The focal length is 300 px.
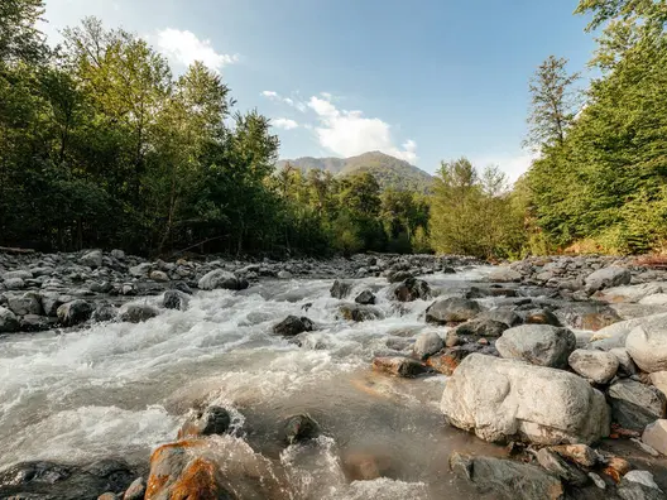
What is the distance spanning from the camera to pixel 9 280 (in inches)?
282

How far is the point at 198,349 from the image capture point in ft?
16.5

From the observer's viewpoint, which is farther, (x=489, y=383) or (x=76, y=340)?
(x=76, y=340)

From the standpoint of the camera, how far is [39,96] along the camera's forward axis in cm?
1235

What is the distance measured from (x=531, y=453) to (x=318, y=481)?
170 centimetres

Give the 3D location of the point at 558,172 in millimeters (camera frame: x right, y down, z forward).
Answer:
(15118, -5222, 20281)

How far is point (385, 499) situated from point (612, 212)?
19406 millimetres

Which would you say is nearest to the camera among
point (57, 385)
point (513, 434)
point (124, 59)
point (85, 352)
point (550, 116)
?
point (513, 434)

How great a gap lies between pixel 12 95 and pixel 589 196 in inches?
1038

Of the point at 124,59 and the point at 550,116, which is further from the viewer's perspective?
the point at 550,116

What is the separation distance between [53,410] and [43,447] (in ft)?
2.37

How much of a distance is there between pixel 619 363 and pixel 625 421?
0.65 metres

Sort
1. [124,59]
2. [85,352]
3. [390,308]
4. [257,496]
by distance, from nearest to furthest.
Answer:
[257,496] → [85,352] → [390,308] → [124,59]

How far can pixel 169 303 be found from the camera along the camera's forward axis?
7.02m

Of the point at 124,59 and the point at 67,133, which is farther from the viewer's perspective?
the point at 124,59

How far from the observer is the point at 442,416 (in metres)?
3.08

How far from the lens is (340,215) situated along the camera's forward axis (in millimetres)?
37276

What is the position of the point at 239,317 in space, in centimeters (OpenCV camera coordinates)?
(-209, 149, 673)

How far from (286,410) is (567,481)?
241 centimetres

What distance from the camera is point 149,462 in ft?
7.75

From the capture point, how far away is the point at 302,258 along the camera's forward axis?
24.7m

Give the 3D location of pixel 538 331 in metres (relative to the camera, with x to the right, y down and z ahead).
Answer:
(2.49, 0.99, 3.67)

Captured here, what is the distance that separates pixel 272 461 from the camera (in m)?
2.45
